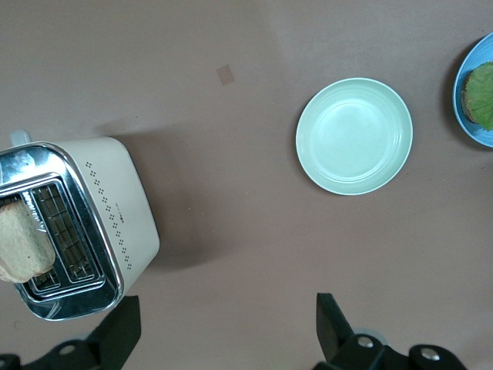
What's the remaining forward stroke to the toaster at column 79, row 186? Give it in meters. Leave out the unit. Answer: 0.222
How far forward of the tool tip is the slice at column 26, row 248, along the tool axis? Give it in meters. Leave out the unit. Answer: 0.225
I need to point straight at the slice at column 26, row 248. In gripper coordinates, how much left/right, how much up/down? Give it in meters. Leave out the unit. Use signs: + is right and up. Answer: -0.285, -0.037
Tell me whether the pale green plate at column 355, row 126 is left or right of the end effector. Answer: right
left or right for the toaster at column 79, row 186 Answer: left
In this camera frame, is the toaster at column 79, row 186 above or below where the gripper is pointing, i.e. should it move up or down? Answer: up
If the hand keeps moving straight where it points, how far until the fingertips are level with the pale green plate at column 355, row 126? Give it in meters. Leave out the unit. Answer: 0.371
